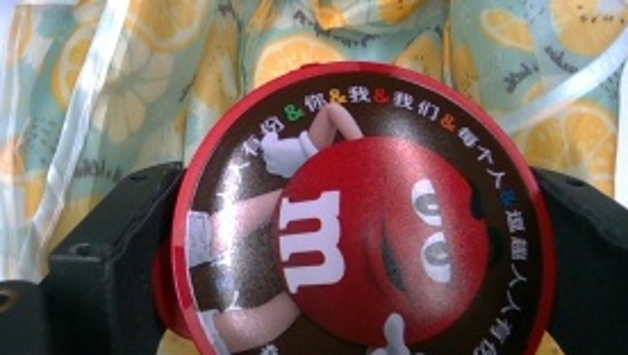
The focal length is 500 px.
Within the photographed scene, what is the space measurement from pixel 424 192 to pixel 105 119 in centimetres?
11.7

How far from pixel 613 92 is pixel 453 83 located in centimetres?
8.5

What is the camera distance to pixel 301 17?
25.1 cm

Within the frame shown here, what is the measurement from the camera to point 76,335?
0.217ft

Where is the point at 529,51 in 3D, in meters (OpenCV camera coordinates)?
(0.084, -0.049, 0.193)

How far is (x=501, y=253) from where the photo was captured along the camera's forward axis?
83 mm

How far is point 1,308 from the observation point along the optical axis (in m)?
0.060

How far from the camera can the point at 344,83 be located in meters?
0.084

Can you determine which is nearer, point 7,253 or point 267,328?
point 267,328

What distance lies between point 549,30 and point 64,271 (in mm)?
213

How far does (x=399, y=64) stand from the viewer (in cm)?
23.7

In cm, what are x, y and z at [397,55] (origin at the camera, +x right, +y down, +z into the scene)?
(4.2, -6.2, 25.2)

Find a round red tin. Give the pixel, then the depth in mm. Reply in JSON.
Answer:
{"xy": [362, 246], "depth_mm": 81}

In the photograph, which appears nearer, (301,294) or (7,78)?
(301,294)

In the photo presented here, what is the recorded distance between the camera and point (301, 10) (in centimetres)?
25.2

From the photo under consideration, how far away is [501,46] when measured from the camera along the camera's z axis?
19.3 cm

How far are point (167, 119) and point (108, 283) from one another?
14.9 centimetres

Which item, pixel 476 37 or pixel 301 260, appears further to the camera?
pixel 476 37
